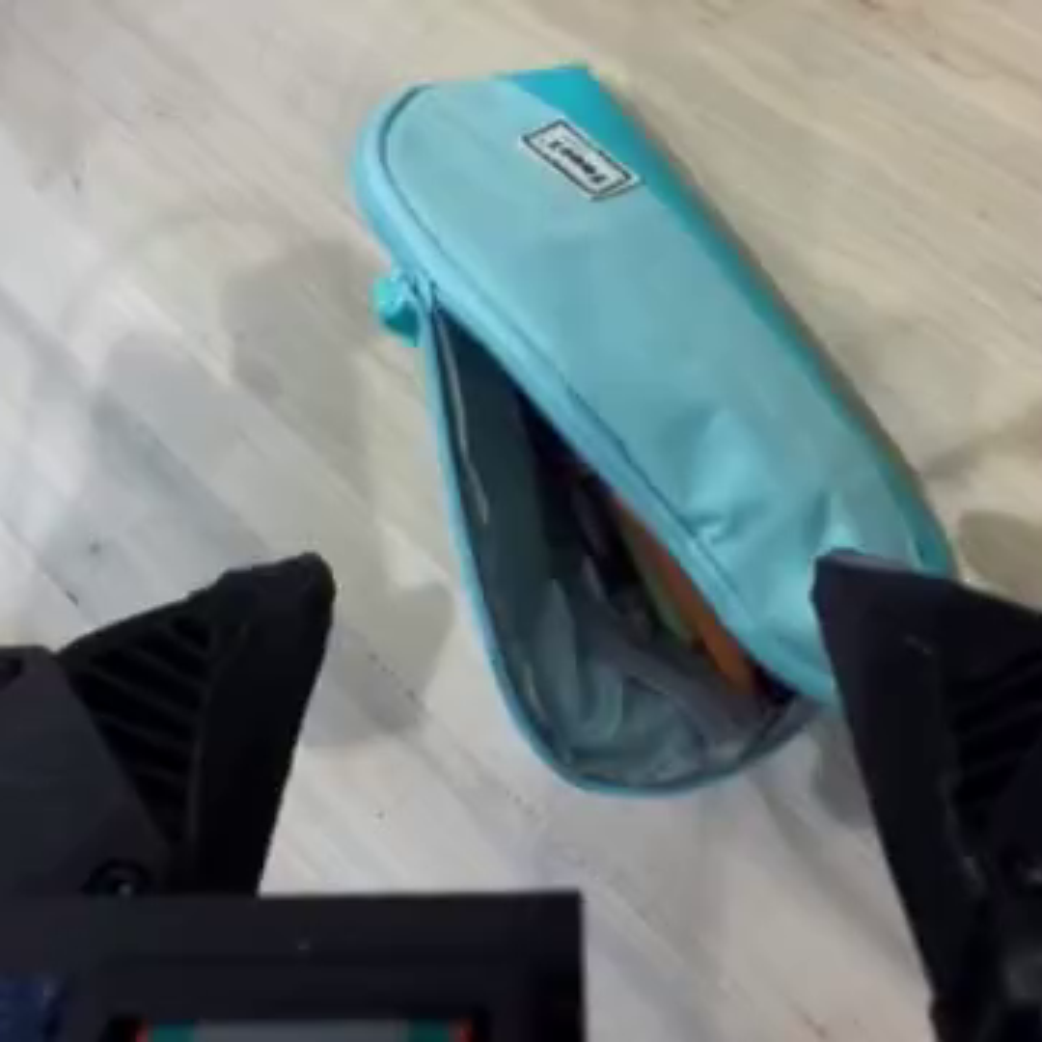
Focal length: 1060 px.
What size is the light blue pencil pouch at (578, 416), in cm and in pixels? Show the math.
Actual size: about 21.0 cm
Edges: (365, 132), (804, 718)
Size in the image = sqrt((804 - 365)^2 + (718 - 132)^2) = 732 px
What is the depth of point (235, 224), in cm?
43.2
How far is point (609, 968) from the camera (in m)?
0.38
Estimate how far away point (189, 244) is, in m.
0.44
